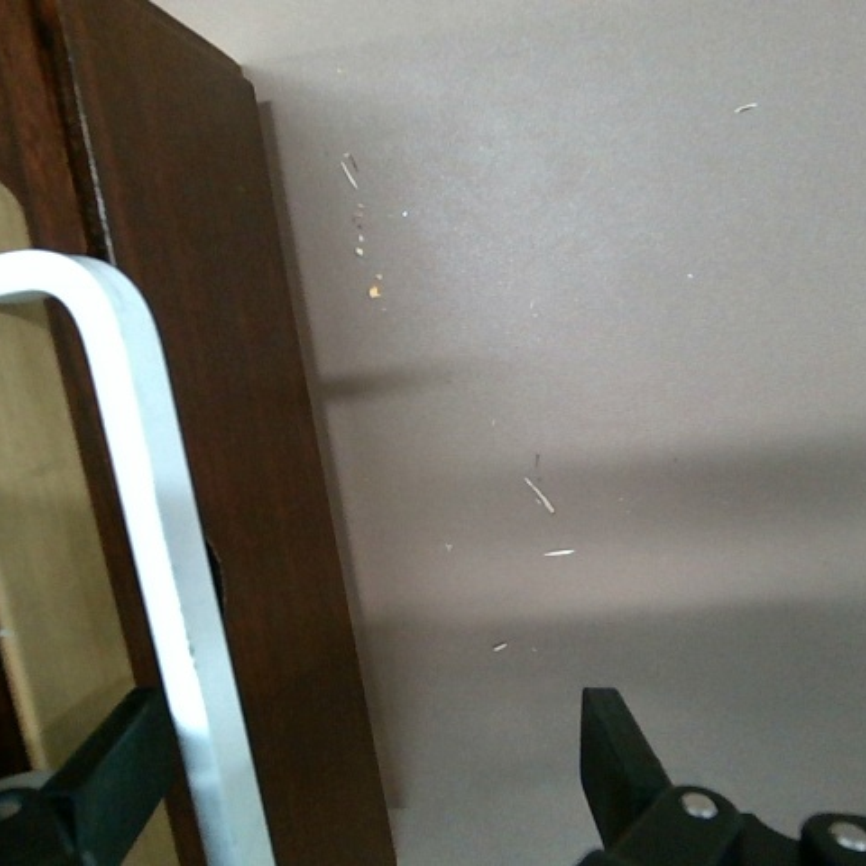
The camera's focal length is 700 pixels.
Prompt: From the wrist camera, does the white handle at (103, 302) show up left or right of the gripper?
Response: left

